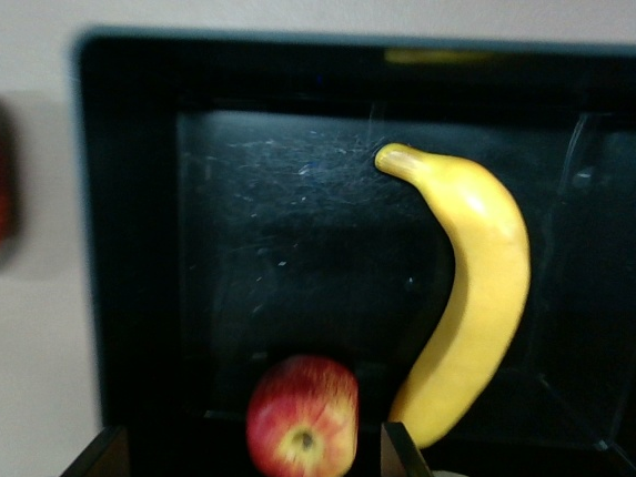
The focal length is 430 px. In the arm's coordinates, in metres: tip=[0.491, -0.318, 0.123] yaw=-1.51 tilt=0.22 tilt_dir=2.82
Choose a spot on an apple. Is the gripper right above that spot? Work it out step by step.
Apple: at (301, 413)
Going straight down, the gripper lands at: (284, 309)
Error right in the picture ≈ 0.014 m
Error up in the picture ≈ -0.036 m
Picture right, in the arm's axes = (cos(yaw), sin(yaw)) = (cos(-1.51), sin(-1.51)) = (0.061, -0.998)
Picture up, in the arm's axes = (-sin(yaw), cos(yaw)) = (0.998, 0.061)
Move = error right × picture right + error up × picture up = 0.014 × (0.061, -0.998) + (-0.036) × (0.998, 0.061) = (-0.035, -0.016) m
Target = tip + move = (0.491, -0.318) + (-0.035, -0.016) = (0.456, -0.334) m
Length of the move = √((-0.035)² + (-0.016)²) = 0.038 m
Lined up (within 0.02 m)? 0.038 ≥ 0.02, so no
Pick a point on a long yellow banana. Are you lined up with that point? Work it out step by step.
Long yellow banana: at (476, 211)
Going straight down, the gripper lands at: (284, 309)
Error right in the picture ≈ 0.106 m
Error up in the picture ≈ 0.070 m
Picture right, in the arm's axes = (cos(yaw), sin(yaw)) = (cos(-1.51), sin(-1.51)) = (0.061, -0.998)
Picture up, in the arm's axes = (-sin(yaw), cos(yaw)) = (0.998, 0.061)
Move = error right × picture right + error up × picture up = 0.106 × (0.061, -0.998) + 0.070 × (0.998, 0.061) = (0.076, -0.102) m
Target = tip + move = (0.491, -0.318) + (0.076, -0.102) = (0.567, -0.420) m
Length of the move = √(0.076² + (-0.102)²) = 0.127 m
Lined up (within 0.02 m)? 0.127 ≥ 0.02, so no
